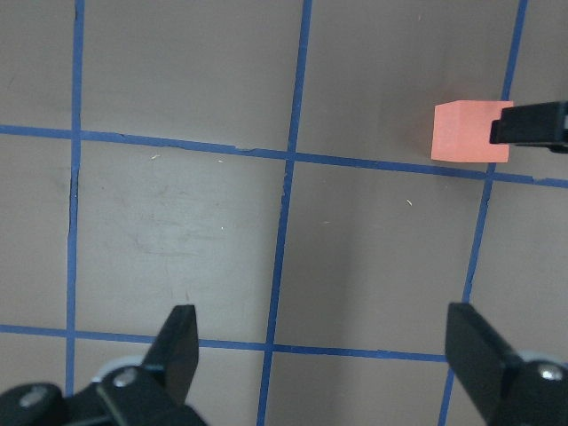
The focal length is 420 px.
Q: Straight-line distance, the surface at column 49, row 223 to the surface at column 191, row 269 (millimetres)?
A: 168
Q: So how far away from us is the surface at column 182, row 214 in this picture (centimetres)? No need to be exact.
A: 48
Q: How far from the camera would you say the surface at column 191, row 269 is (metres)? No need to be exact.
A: 0.49
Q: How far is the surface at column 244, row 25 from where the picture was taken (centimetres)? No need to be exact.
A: 45
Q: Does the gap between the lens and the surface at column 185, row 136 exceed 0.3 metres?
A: Yes
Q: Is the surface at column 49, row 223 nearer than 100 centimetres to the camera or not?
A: Yes
